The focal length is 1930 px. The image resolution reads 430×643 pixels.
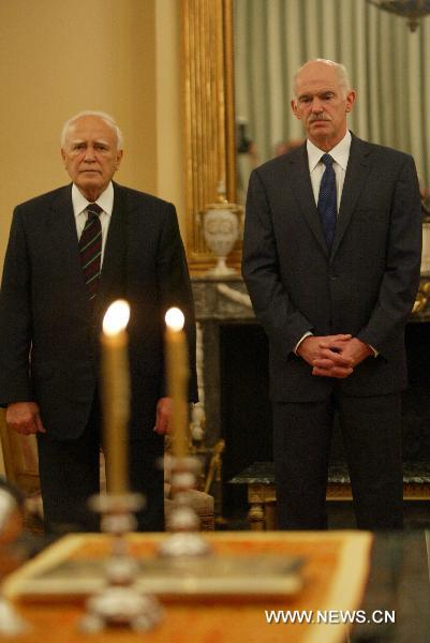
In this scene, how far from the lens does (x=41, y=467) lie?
511 centimetres

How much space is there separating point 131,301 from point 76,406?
1.14 ft

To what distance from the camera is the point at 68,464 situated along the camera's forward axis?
5.00m

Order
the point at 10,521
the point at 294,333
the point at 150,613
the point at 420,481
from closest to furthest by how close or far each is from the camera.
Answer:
the point at 150,613 → the point at 10,521 → the point at 294,333 → the point at 420,481

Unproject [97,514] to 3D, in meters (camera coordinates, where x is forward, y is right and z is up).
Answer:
(5.09, -0.31, -0.51)

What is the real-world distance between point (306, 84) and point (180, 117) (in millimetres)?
4144

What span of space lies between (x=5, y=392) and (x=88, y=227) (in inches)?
19.8

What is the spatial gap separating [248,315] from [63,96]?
1.51 metres

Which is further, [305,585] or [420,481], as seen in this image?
[420,481]

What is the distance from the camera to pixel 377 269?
17.0ft

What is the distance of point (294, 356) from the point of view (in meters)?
5.14

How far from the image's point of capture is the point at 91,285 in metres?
5.11

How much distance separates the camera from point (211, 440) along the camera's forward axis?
9.06m

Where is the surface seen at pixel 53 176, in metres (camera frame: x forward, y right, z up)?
(9.63, -0.81, 0.73)

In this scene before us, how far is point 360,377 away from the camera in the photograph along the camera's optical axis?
5050mm

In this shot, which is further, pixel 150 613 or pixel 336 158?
pixel 336 158

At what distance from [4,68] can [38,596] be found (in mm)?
7672

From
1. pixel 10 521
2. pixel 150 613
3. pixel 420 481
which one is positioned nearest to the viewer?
pixel 150 613

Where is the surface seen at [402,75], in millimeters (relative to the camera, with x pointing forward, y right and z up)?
(9169, 893, 1171)

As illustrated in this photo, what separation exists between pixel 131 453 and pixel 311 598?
2.89m

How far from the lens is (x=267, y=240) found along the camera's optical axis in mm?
5275

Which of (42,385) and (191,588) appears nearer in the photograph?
(191,588)

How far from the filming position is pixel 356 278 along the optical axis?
5143 mm
